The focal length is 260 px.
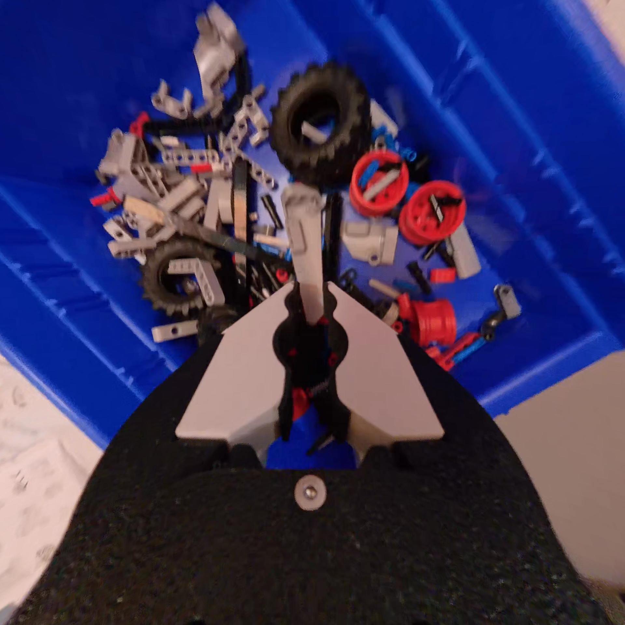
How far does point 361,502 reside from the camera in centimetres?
4.9

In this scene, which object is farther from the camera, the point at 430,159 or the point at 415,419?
the point at 430,159

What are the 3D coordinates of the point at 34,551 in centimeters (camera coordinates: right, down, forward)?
(-20.3, 17.5, 19.2)

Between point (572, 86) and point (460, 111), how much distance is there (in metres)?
0.042

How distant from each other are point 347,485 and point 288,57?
0.717ft

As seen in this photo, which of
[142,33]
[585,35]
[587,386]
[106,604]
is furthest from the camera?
[587,386]

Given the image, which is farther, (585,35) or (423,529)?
(585,35)

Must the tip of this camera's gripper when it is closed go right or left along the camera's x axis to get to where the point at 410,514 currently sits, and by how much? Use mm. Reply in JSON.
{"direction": "right", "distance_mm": 18}

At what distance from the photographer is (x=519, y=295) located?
0.541ft

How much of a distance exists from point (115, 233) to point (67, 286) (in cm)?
5.9

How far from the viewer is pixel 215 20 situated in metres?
0.148

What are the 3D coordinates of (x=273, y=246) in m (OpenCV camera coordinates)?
(-0.026, -0.044, 0.177)

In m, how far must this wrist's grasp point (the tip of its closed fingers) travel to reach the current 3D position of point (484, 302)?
0.120

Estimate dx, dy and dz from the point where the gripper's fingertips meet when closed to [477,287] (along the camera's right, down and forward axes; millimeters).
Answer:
(110, -2, 23)

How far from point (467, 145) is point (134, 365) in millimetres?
195

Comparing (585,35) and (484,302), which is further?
(484,302)

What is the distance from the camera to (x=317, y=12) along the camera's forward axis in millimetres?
139

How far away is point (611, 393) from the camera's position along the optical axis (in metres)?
0.185

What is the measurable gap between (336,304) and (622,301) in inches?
4.66

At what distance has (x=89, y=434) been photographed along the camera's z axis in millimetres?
112

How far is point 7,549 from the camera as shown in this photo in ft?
0.613

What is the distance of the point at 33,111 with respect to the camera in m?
0.136

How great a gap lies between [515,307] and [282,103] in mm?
183

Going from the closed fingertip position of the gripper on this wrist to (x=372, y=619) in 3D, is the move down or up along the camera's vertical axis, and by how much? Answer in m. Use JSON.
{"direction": "down", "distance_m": 0.058}

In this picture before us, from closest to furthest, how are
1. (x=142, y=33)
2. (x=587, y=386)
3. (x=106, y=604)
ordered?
(x=106, y=604), (x=142, y=33), (x=587, y=386)

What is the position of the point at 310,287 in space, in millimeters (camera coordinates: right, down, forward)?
(-1, -15, 157)

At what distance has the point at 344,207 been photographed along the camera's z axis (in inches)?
6.69
